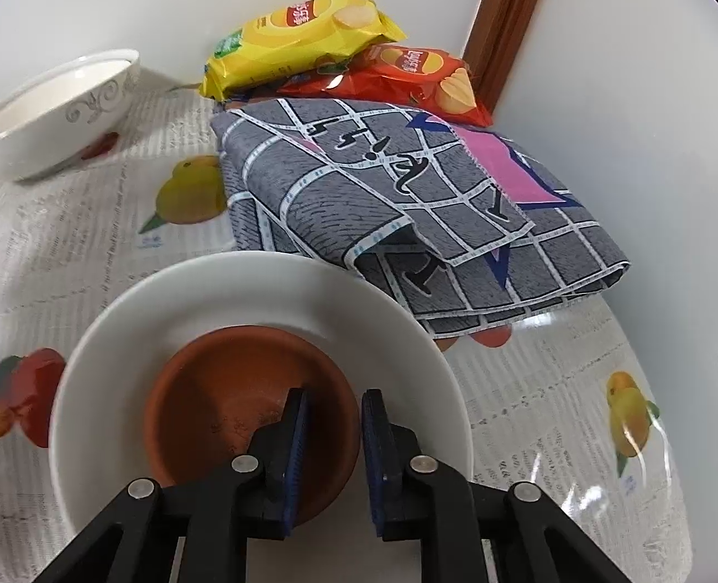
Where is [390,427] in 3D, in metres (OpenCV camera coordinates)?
(0.009, 0.039, 0.091)

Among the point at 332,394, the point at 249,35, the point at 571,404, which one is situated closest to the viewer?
the point at 332,394

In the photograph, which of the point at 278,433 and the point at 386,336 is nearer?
the point at 278,433

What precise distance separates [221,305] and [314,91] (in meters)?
0.265

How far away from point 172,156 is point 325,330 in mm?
207

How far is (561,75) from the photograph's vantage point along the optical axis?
0.323m

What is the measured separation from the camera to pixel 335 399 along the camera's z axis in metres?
0.110

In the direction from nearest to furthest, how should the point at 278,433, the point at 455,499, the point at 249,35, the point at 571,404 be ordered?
the point at 455,499 → the point at 278,433 → the point at 571,404 → the point at 249,35

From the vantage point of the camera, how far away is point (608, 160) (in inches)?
12.06

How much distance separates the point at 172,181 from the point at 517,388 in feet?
0.832

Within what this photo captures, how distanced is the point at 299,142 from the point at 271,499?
15.3 centimetres

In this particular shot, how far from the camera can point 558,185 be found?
0.807ft

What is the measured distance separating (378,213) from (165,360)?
3.49 inches

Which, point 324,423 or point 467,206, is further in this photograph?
point 467,206

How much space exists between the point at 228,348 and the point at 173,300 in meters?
0.025

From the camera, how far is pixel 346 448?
10.2 cm

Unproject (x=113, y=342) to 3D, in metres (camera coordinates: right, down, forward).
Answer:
(-0.075, 0.015, 0.084)

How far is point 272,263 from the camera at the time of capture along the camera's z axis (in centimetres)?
11.1

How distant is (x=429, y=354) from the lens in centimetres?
10.4

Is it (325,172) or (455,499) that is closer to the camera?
(455,499)

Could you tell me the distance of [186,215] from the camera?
0.191 m

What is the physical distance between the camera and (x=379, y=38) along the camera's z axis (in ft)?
0.757

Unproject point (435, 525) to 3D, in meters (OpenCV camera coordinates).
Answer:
(0.016, 0.046, 0.055)
